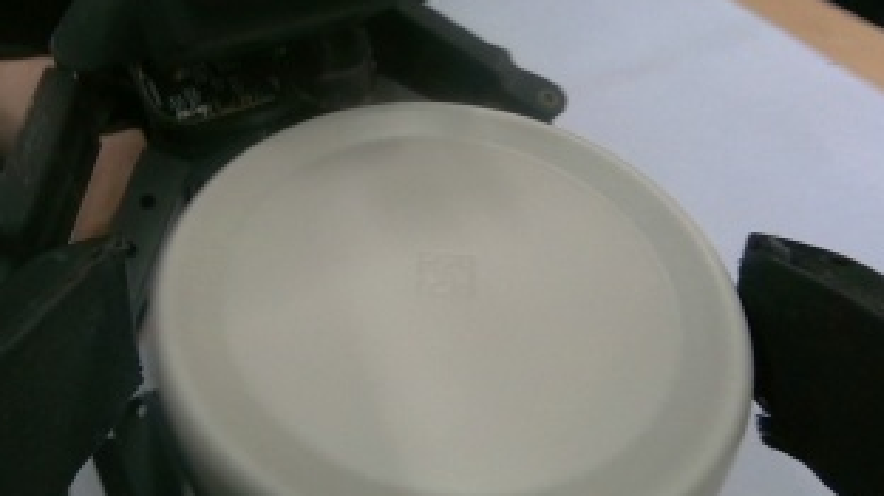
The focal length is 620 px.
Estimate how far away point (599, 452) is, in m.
0.07
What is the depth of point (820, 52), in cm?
45.3
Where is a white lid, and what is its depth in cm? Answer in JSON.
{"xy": [451, 341], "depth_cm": 7.5}
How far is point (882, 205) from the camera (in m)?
0.32
